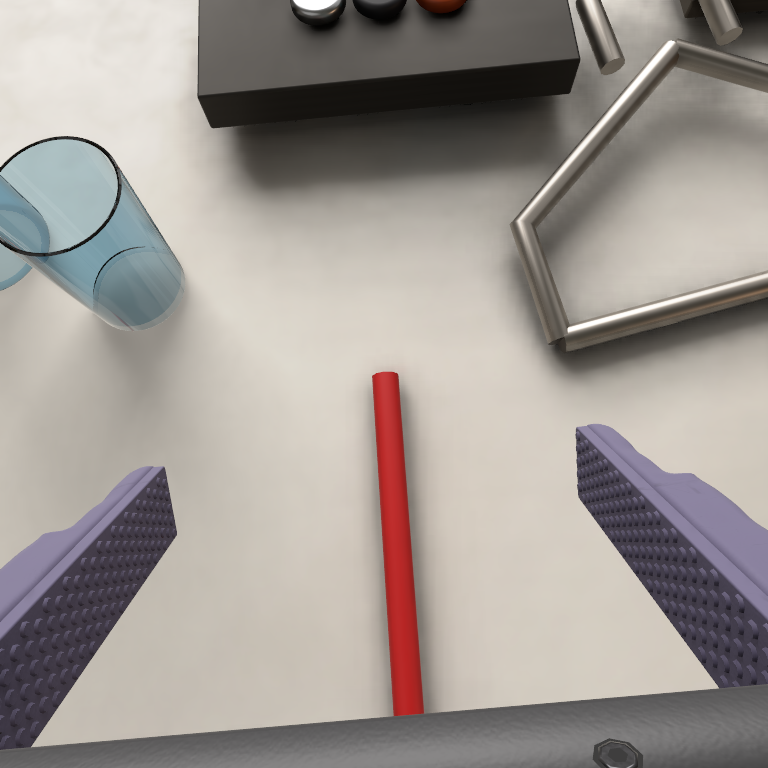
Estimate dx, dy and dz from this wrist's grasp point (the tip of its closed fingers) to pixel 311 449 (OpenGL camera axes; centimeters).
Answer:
(-3.9, -0.7, -17.3)

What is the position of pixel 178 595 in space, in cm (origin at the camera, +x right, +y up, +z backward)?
(-11.4, -11.7, -35.8)

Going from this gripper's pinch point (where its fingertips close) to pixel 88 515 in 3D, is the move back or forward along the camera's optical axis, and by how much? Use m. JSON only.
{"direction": "back", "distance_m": 0.037}

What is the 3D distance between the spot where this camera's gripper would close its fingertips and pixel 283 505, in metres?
0.177

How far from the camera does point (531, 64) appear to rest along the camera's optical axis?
40.0cm

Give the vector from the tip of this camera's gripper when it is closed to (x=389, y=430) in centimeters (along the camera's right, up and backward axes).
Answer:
(0.7, 0.5, -15.8)

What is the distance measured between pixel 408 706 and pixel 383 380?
17.1 centimetres

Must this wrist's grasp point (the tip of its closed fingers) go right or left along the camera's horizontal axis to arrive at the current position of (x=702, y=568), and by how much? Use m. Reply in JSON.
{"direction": "right", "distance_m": 0.063}

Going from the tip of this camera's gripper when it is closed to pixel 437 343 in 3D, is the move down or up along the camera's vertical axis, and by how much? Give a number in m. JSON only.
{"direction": "up", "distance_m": 0.056}

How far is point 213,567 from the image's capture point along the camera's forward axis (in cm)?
36.2

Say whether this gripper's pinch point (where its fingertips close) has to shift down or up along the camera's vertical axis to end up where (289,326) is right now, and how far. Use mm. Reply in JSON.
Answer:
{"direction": "up", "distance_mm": 67}

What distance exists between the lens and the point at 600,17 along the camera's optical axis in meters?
0.418

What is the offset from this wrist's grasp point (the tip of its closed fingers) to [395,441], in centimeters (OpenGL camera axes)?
(1.0, -0.1, -15.7)

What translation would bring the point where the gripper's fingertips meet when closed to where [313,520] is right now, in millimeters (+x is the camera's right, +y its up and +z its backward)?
(-36, -46, -161)

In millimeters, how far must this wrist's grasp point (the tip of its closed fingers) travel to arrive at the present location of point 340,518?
168

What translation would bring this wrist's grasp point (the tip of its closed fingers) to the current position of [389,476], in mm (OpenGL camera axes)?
(7, -20, -151)

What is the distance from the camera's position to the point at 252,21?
1.380ft

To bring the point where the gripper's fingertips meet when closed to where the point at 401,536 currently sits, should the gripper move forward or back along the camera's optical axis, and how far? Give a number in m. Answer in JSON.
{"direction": "forward", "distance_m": 0.141}
